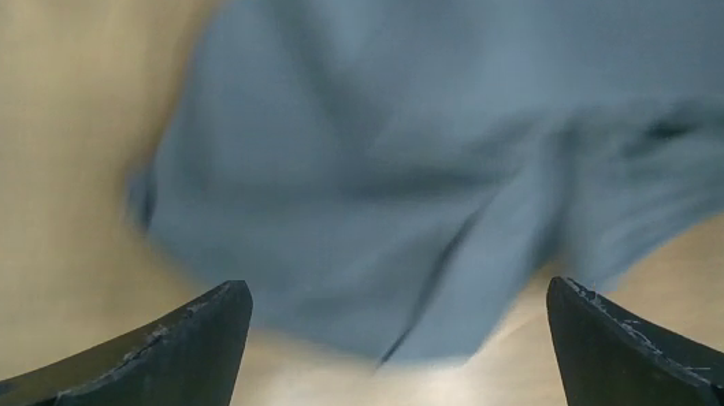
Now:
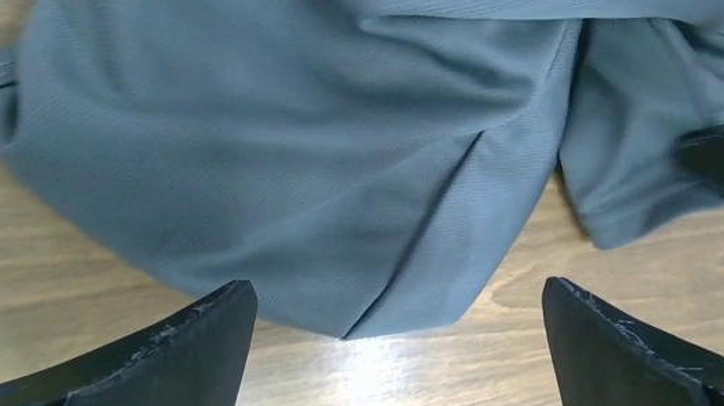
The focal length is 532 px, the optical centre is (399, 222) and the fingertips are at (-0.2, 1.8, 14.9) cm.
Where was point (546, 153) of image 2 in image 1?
[538, 216]
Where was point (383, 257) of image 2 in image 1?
[408, 296]
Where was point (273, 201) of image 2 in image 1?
[323, 255]
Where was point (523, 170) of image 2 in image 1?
[519, 229]
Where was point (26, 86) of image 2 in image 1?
[160, 185]
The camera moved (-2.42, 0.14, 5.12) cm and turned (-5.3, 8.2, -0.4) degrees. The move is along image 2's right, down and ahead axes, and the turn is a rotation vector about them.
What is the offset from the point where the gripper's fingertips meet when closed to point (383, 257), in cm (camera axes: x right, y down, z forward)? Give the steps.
In image 1: (408, 296)
Lens distortion: small
With the camera's turn undone = (408, 296) rotated by (5.3, -8.2, 0.4) degrees = (331, 246)
Disparity in x = 331 - 383 = -52 px
Pixels from centre = 331 - 399 = -68 px
Depth = (focal length * move right - pixels from centre * move ahead) / disparity = (532 * (-2.42) - (-68) * 5.12) / (-52) = (-1287.44 - (-348.16)) / (-52) = -939.28 / (-52) = 18.1 cm
Right of the camera = (x - centre x) * depth / focal length = (383 - 399) * 18.1 / 532 = -0.5 cm
Down from the camera = (y - centre y) * depth / focal length = (257 - 222) * 18.1 / 532 = 1.2 cm
From the fingertips = (right, down, depth) - fingertips = (-0.5, 1.2, 18.1) - (-0.2, 1.8, 14.9) = (-0.3, -0.6, 3.2) cm
Between the fingers? no
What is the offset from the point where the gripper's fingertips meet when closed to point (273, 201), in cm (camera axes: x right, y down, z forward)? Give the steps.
In image 1: (323, 255)
Lens distortion: small
With the camera's turn undone = (323, 255) rotated by (5.3, -8.2, 0.4) degrees = (243, 205)
Disparity in x = 243 - 273 = -30 px
Pixels from centre = 243 - 399 = -156 px
Depth = (focal length * move right - pixels from centre * move ahead) / disparity = (532 * (-2.42) - (-156) * 5.12) / (-30) = (-1287.44 - (-798.72)) / (-30) = -488.72 / (-30) = 16.3 cm
Right of the camera = (x - centre x) * depth / focal length = (273 - 399) * 16.3 / 532 = -3.9 cm
Down from the camera = (y - centre y) * depth / focal length = (201 - 222) * 16.3 / 532 = -0.6 cm
From the fingertips = (right, down, depth) - fingertips = (-3.9, -0.6, 16.3) - (-0.2, 1.8, 14.9) = (-3.7, -2.4, 1.4) cm
Between the fingers? no
